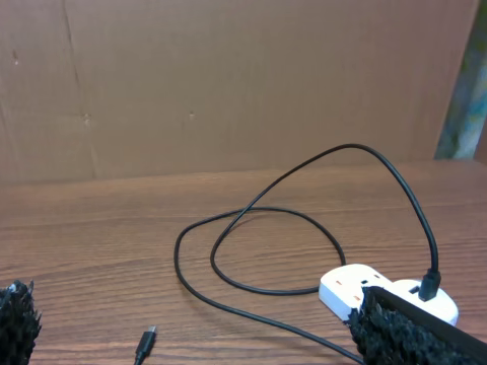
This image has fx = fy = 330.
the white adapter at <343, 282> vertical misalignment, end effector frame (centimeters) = down 15.5
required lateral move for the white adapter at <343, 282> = right
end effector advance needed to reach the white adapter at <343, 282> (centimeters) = 18.3
